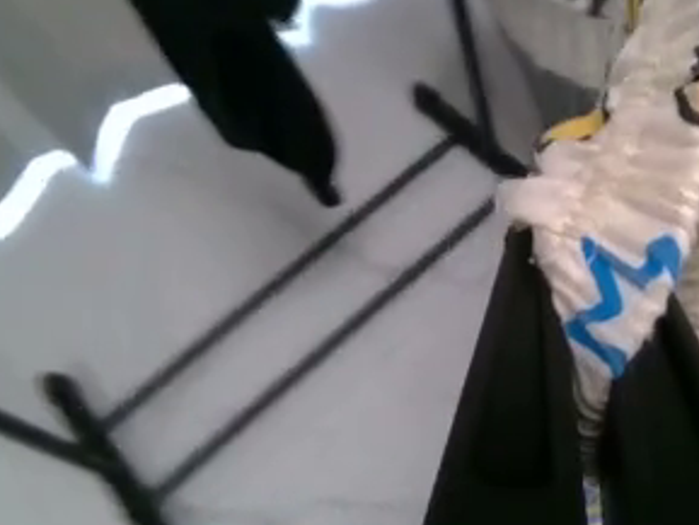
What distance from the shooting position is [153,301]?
4.183 ft

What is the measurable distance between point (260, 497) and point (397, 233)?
1.412 feet

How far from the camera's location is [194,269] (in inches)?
50.61

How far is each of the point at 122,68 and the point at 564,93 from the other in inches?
33.76

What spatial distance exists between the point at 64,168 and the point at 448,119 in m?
0.67

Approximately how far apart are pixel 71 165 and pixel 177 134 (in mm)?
187

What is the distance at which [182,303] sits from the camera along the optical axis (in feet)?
4.13

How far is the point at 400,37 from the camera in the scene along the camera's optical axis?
141.8 centimetres

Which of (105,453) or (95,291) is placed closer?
(105,453)

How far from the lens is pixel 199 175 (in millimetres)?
1381

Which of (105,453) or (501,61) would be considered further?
(501,61)

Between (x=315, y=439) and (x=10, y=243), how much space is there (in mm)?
649

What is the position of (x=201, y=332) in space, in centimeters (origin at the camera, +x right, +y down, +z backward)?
(-20.8, 10.5, -122.2)

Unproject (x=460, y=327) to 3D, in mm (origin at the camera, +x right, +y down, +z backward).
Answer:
(162, 94, -1111)

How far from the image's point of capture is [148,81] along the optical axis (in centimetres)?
149.0

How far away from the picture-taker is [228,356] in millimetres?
1188

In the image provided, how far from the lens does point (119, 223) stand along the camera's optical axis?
4.488 feet

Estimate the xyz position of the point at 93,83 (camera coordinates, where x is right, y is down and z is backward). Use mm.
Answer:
(-425, -306, -1450)

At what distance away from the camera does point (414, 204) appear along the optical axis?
124.1 cm

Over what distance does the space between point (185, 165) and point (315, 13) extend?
380 mm
